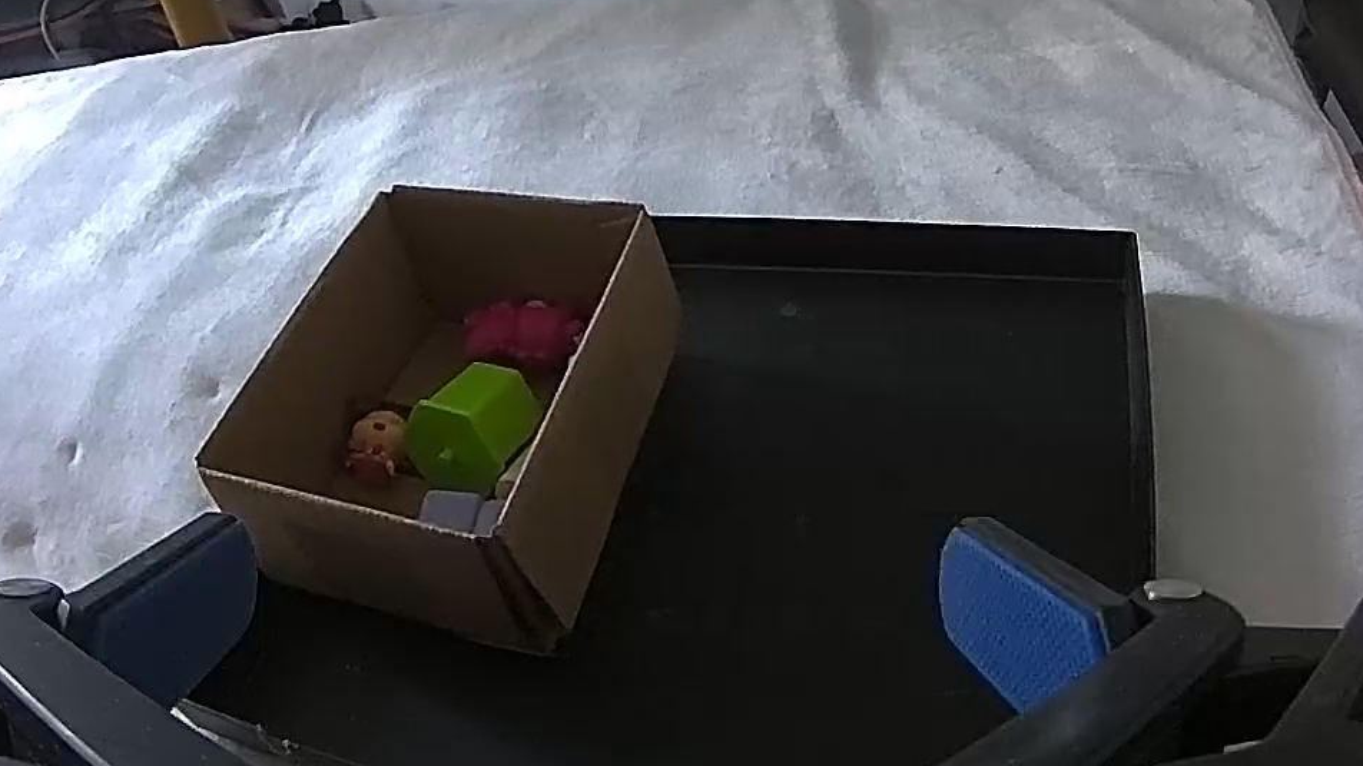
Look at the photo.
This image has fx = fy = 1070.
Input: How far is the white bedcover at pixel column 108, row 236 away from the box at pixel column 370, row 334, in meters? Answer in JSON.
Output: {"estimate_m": 0.361}
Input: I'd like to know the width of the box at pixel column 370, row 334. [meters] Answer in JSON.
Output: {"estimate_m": 0.163}
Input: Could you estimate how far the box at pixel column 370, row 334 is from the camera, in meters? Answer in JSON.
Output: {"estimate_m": 0.510}
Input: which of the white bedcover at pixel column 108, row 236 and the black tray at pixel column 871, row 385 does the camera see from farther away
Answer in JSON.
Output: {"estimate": "white bedcover"}
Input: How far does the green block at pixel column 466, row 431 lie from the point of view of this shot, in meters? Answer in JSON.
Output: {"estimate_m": 0.440}
